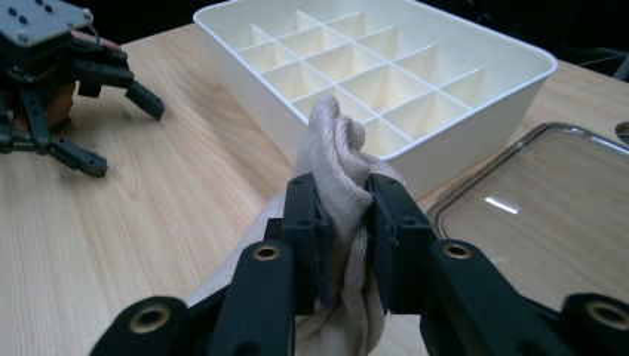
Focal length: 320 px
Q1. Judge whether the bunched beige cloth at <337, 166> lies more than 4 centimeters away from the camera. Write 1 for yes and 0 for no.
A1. 1

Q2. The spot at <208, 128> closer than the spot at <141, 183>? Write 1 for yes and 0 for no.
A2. 0

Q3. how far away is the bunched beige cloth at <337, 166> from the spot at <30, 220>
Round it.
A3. 29 centimeters

